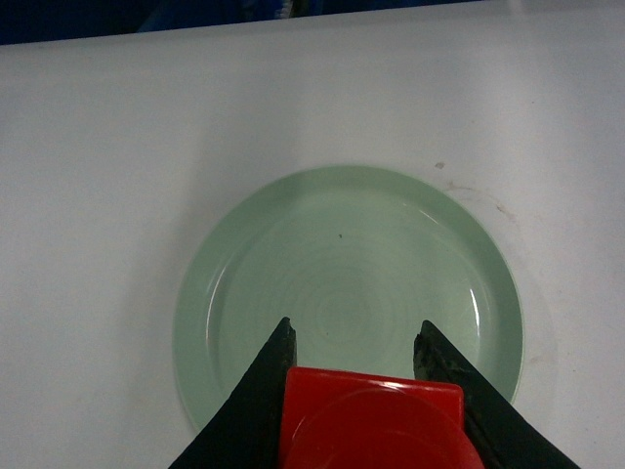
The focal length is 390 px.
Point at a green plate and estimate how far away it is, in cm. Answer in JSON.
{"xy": [347, 265], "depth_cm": 23.9}
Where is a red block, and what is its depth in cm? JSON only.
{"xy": [371, 421], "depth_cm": 6.2}
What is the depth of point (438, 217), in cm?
24.2
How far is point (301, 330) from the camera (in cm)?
22.5
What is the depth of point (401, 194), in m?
0.25
